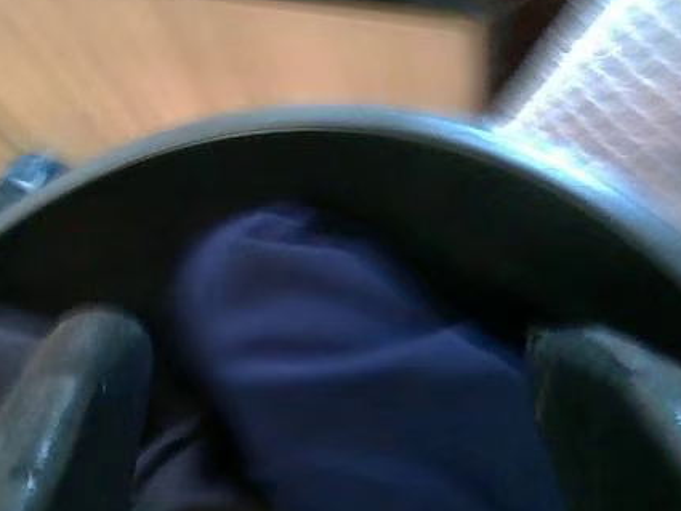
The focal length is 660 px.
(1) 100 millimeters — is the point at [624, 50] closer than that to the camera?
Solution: no
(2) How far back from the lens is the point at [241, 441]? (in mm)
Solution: 184 millimeters
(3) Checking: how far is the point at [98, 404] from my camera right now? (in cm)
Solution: 7.1 centimeters
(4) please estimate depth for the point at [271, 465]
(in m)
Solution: 0.179 meters
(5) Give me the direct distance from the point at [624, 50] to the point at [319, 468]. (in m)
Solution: 0.181 meters
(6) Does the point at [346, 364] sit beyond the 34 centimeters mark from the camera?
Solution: no
